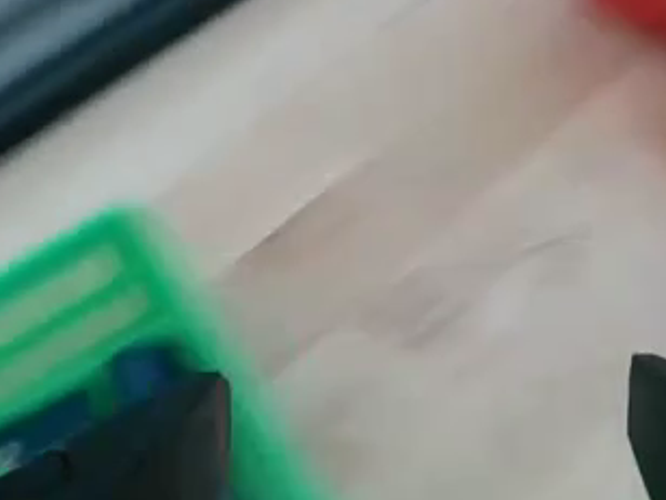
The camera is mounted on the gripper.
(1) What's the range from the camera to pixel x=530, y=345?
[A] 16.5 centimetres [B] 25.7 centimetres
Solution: B
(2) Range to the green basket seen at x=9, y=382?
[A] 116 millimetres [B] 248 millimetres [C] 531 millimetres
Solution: B
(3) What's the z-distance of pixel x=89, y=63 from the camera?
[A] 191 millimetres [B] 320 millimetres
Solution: B
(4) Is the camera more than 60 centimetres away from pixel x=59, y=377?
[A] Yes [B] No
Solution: B
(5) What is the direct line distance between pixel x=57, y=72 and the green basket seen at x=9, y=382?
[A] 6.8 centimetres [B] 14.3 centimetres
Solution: B
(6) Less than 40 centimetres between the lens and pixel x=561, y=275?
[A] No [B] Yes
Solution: B
